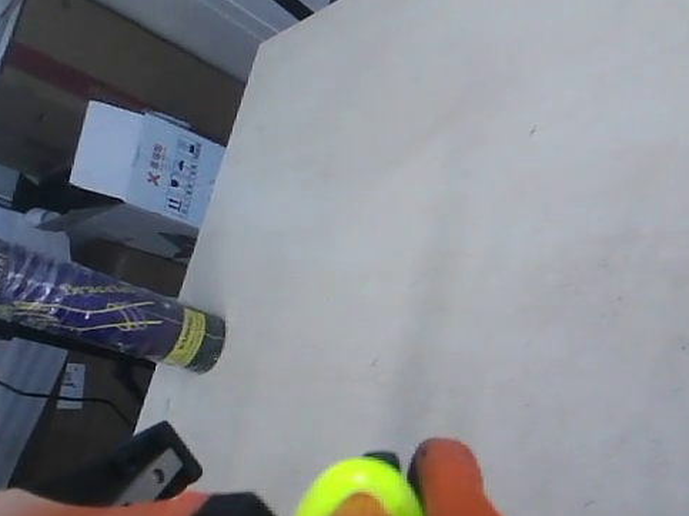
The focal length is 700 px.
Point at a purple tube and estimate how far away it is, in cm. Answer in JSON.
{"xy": [92, 318], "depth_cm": 62.5}
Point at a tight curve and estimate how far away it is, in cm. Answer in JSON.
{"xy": [371, 489], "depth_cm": 9.9}
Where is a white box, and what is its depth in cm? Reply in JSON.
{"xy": [149, 160], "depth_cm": 162.2}
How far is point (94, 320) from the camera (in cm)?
62.7
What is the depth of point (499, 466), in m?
0.41
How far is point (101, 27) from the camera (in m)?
1.79
